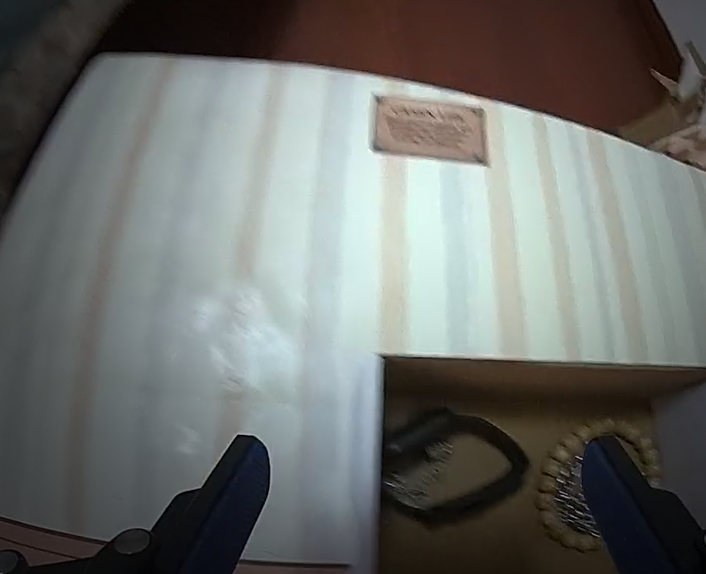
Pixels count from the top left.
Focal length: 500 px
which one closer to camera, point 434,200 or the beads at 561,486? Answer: the beads at 561,486
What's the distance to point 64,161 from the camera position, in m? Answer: ~0.275 m
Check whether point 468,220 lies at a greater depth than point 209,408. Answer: yes
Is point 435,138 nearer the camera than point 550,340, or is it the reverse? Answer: point 550,340
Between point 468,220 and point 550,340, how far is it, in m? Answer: ~0.084 m
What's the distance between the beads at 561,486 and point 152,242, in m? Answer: ~0.253 m
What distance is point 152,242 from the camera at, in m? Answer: ~0.259 m
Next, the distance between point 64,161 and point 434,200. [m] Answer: ~0.238 m
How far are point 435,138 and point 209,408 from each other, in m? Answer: ~0.208 m
